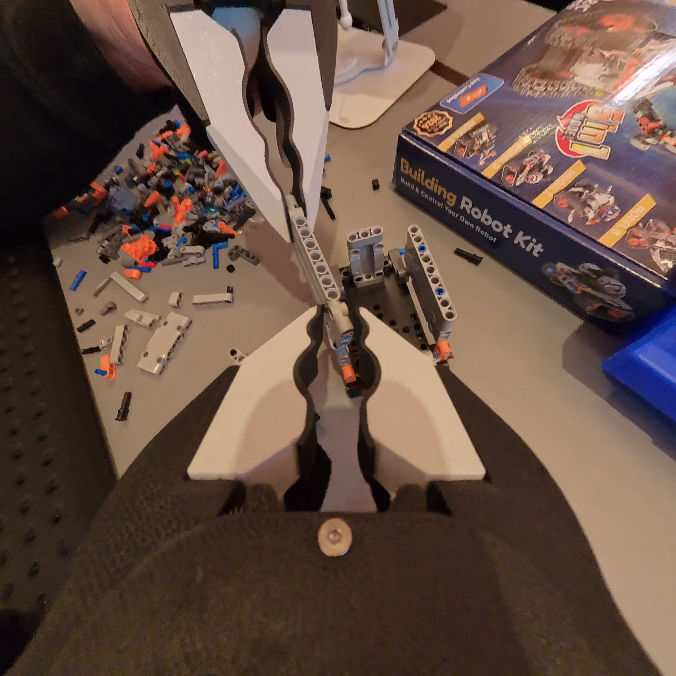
Q1. Which of pixel (297, 164) and pixel (233, 278) is at the front, depth-wise?
a) pixel (233, 278)
b) pixel (297, 164)
A1. b

Q2. What's the 3D distance pixel (381, 418) to pixel (450, 224)?
a) 489 millimeters
b) 345 millimeters
c) 172 millimeters
d) 243 millimeters
A2. d

Q3. Camera-wise, pixel (311, 471) or pixel (381, 418), which is closer?
a) pixel (381, 418)
b) pixel (311, 471)
A3. a

